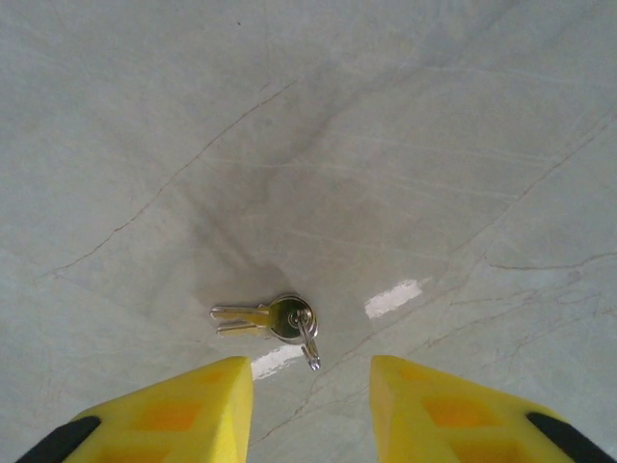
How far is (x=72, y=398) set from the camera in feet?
0.396

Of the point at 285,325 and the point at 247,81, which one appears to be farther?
the point at 285,325

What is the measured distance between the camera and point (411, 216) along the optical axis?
0.354 feet

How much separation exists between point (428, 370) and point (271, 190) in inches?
2.29

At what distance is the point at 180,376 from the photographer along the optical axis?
0.259 feet

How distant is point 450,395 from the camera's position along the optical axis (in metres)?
0.070

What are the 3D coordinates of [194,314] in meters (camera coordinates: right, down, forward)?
(-0.033, 0.025, 0.113)

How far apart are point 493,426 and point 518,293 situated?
0.071 meters

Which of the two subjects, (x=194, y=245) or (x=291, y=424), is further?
(x=291, y=424)

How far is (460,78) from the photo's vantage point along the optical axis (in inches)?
3.78

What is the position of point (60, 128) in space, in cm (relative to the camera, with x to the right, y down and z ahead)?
(-6.0, -2.6, 9.3)

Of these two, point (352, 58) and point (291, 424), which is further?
point (291, 424)

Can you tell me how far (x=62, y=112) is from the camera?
92 millimetres

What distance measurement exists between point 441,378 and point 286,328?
5.2 cm

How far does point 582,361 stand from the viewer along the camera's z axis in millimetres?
131

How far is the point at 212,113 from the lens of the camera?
0.094 meters

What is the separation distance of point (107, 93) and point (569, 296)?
0.147m
